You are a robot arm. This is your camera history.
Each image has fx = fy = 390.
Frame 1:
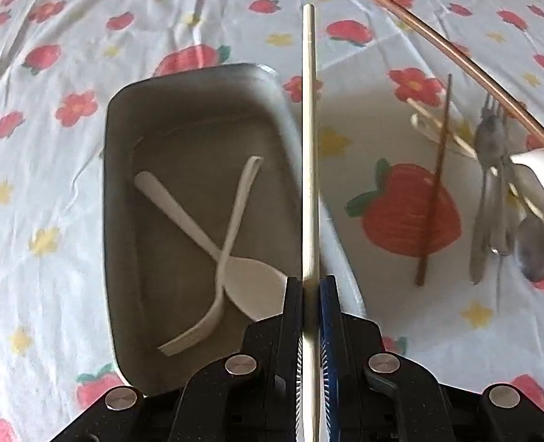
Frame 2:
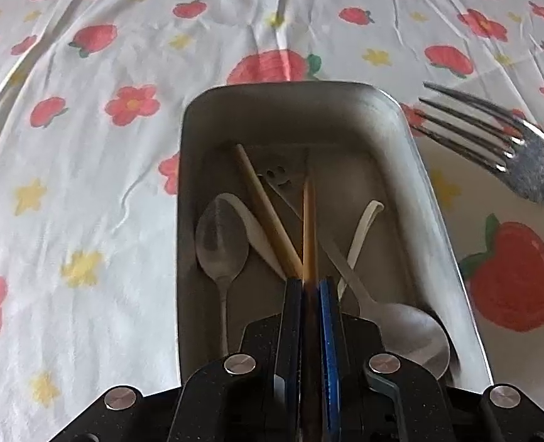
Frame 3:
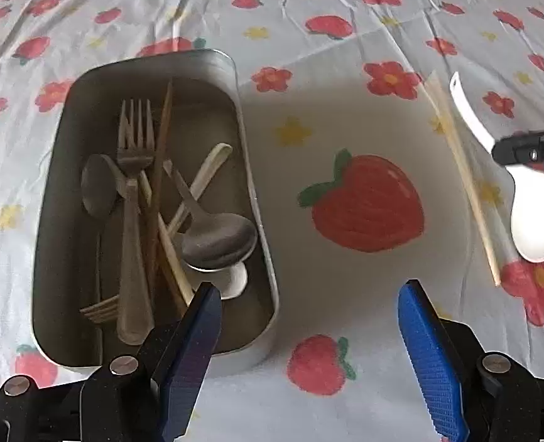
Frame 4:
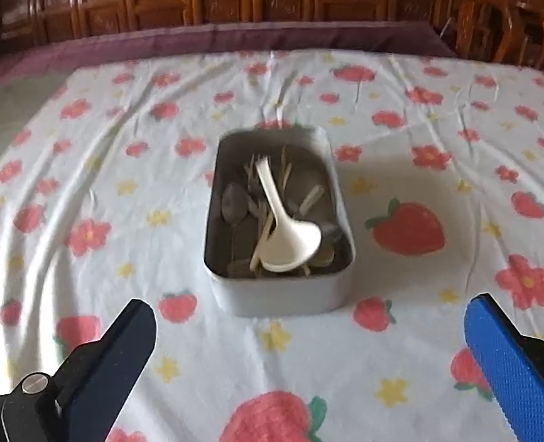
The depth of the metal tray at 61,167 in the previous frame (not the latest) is 21.6 centimeters.
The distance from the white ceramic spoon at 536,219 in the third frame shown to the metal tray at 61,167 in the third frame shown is 31.1 centimeters.
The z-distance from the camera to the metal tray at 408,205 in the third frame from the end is 20.3 centimeters.
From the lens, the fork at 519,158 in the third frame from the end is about 25.8 centimeters away.
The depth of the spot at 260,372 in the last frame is 28.8 centimeters.
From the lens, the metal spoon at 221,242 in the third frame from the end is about 21.3 centimeters away.
